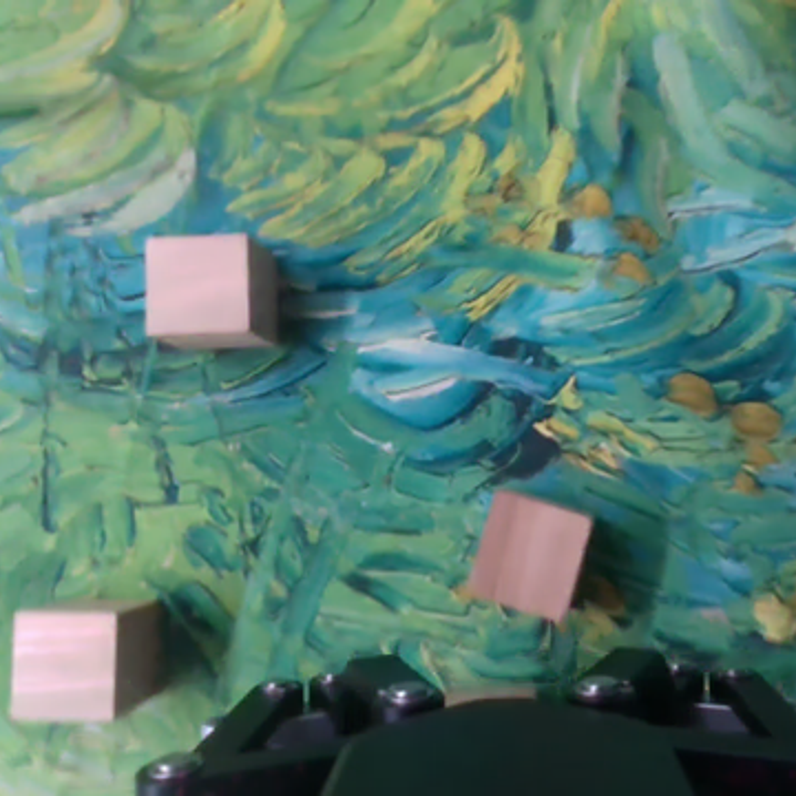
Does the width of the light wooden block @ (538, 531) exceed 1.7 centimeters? Yes
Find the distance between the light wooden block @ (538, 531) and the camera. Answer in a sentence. Relative to the camera, the light wooden block @ (538, 531) sits at a depth of 27.7 centimeters.
